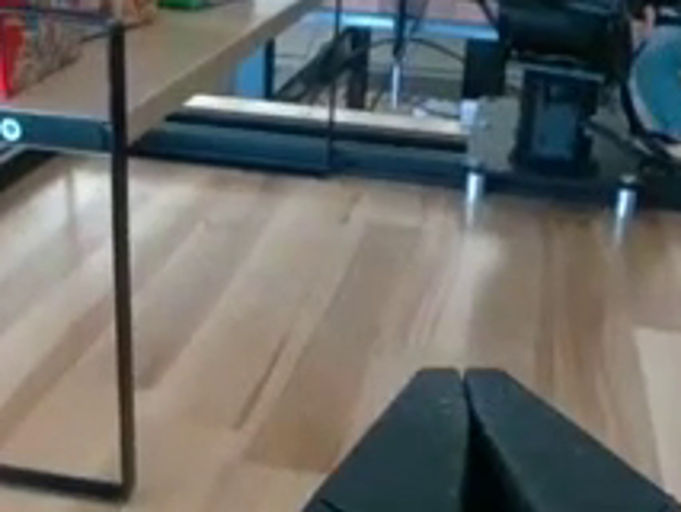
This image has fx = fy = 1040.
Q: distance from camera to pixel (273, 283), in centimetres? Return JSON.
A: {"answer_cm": 59.3}
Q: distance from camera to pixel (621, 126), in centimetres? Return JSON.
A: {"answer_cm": 83.2}
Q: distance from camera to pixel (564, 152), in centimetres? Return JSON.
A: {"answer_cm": 74.1}
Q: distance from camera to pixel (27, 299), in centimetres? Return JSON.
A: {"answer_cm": 55.4}
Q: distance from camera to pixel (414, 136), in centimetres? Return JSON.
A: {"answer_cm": 81.1}
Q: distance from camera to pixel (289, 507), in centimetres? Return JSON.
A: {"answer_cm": 39.9}
